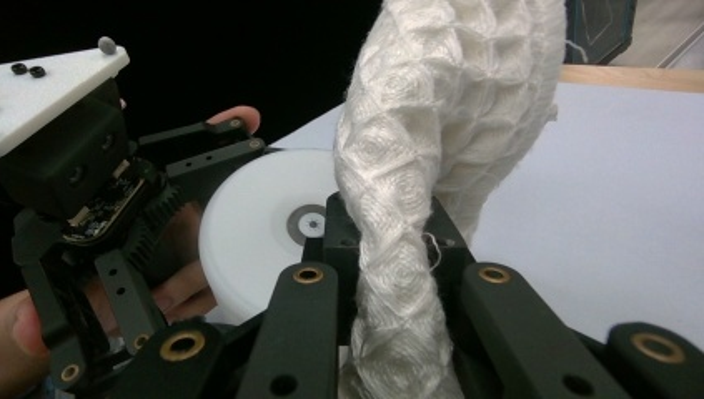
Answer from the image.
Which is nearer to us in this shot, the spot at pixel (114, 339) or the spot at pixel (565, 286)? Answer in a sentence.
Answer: Between the spot at pixel (565, 286) and the spot at pixel (114, 339), the nearer to the camera turns out to be the spot at pixel (114, 339).
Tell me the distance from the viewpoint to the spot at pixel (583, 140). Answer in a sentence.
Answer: Looking through the camera, the spot at pixel (583, 140) is about 31.8 centimeters away.
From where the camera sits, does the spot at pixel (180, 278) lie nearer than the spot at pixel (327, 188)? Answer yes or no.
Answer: No
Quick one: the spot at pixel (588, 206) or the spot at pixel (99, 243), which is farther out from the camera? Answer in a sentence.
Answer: For the spot at pixel (99, 243) versus the spot at pixel (588, 206), the deeper object is the spot at pixel (588, 206).
